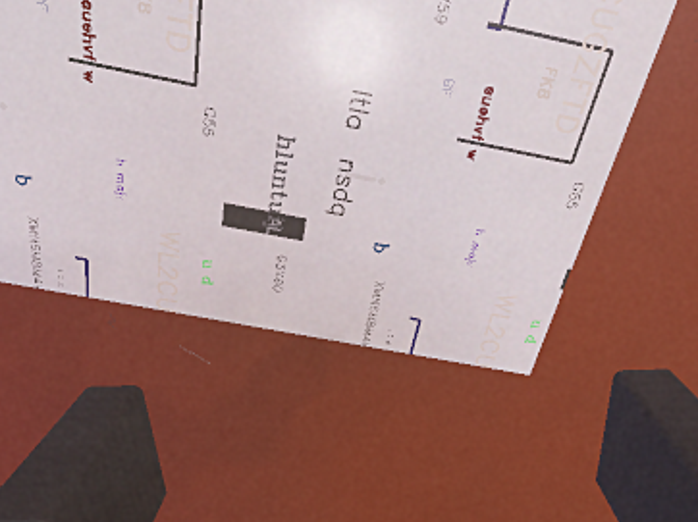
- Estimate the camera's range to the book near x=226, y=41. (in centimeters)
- about 13.6 cm
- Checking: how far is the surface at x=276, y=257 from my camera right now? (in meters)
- about 0.160 m
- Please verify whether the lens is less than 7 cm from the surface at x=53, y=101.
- no
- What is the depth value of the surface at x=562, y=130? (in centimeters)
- about 14.0 cm
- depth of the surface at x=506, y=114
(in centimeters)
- about 13.9 cm
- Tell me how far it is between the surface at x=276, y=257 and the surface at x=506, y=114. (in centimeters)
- about 8.1 cm
